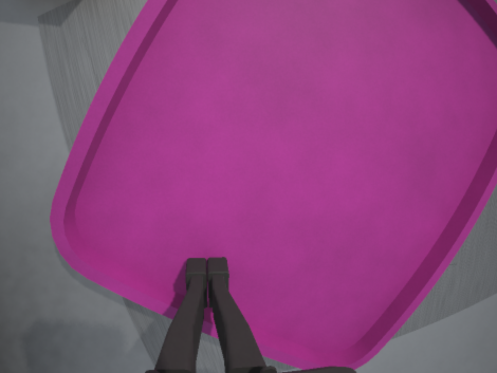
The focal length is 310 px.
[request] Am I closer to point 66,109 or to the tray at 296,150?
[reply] the tray at 296,150
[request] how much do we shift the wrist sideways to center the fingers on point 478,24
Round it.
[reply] right: 7in
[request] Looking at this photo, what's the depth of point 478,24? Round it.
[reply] 4in
